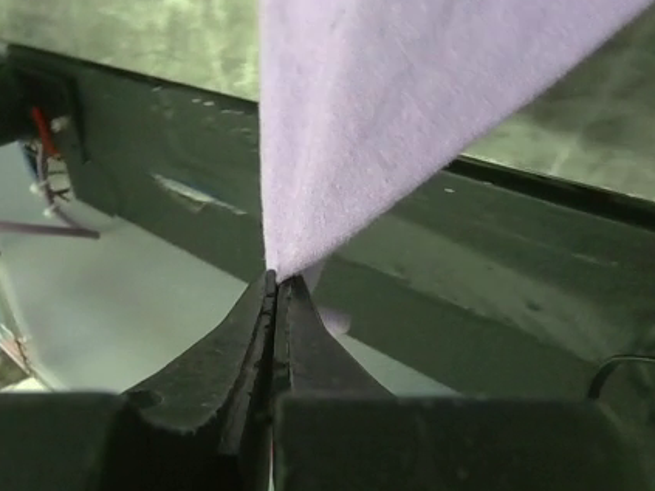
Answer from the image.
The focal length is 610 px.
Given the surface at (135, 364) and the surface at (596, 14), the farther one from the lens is the surface at (135, 364).
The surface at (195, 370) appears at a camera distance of eight centimetres.
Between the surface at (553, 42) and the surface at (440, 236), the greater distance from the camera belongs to the surface at (440, 236).
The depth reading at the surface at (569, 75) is twenty centimetres.
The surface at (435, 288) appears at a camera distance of twenty-nine centimetres.
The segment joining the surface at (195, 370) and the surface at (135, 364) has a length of fifty-eight centimetres.
